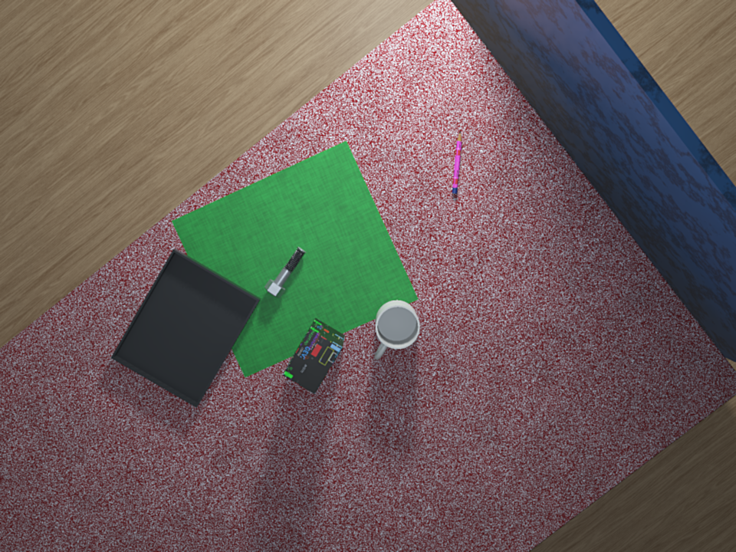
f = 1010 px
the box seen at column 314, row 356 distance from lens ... 175 cm
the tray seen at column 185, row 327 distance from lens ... 191 cm
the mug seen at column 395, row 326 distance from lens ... 191 cm
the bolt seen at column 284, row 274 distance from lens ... 188 cm
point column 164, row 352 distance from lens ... 192 cm
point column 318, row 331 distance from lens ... 178 cm
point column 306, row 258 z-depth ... 190 cm
